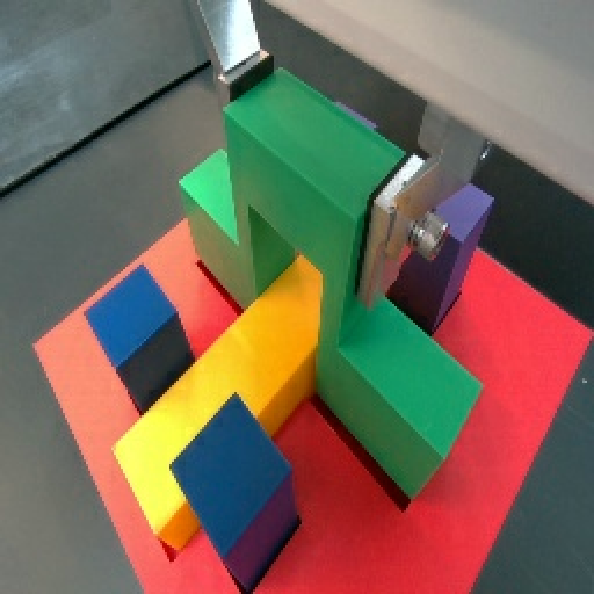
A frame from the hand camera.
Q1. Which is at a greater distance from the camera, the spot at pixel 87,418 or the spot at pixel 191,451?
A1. The spot at pixel 87,418.

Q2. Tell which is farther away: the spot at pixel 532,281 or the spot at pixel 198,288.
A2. The spot at pixel 532,281.

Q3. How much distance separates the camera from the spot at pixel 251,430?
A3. 12.7 cm.

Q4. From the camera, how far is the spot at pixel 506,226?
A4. 28.1 cm.

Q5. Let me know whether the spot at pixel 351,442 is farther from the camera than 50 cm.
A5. Nope.

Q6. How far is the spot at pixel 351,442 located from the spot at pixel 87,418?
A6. 15.0 cm.

